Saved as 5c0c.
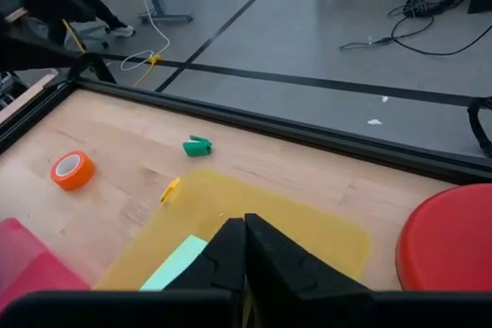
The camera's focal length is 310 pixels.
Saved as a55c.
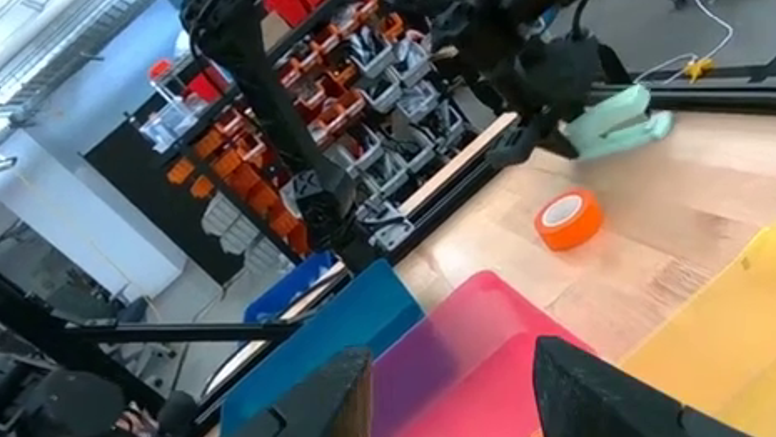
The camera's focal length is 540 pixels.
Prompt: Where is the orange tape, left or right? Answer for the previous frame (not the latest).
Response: left

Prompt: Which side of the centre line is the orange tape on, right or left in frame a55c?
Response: right

